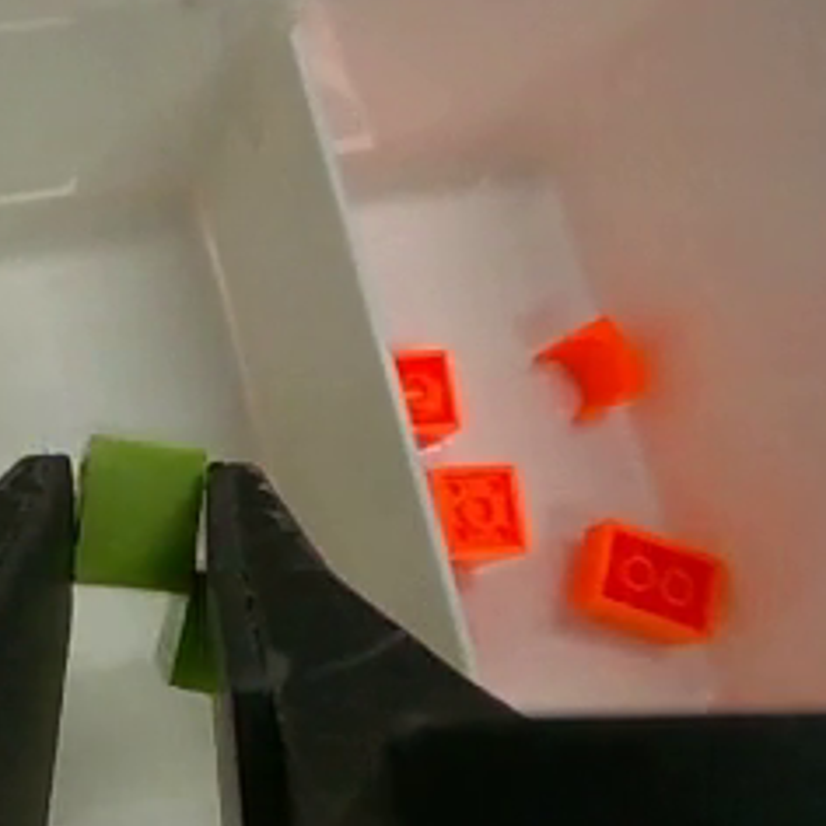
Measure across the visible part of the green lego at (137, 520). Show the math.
Real size ≈ 1.5 cm
Edge pixels: (129, 585), (147, 442)
Apparent size = sqrt((147 - 129)^2 + (585 - 442)^2) = 144 px
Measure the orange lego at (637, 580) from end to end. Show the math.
Real size ≈ 2.8 cm
Edge pixels: (579, 561), (718, 608)
Apparent size = sqrt((718 - 579)^2 + (608 - 561)^2) = 147 px
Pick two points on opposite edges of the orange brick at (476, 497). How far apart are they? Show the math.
Real size ≈ 1.6 cm
Edge pixels: (471, 465), (488, 558)
Apparent size = sqrt((488 - 471)^2 + (558 - 465)^2) = 95 px
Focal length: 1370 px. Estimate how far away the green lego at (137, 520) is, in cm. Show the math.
Depth = focal length * real size / apparent size = 1370 * 1.5 / 144 = 14.3 cm
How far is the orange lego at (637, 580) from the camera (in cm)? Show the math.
Depth = focal length * real size / apparent size = 1370 * 2.8 / 147 = 26.1 cm
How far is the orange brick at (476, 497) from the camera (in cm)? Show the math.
Depth = focal length * real size / apparent size = 1370 * 1.6 / 95 = 23.1 cm
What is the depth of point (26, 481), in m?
0.137
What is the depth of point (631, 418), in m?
0.273
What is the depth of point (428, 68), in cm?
23.6
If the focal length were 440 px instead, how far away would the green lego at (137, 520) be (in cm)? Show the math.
Depth = focal length * real size / apparent size = 440 * 1.5 / 144 = 4.6 cm
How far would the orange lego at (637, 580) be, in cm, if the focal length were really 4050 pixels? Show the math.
Depth = focal length * real size / apparent size = 4050 * 2.8 / 147 = 77.1 cm
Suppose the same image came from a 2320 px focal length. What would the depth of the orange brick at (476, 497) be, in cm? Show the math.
Depth = focal length * real size / apparent size = 2320 * 1.6 / 95 = 39.1 cm
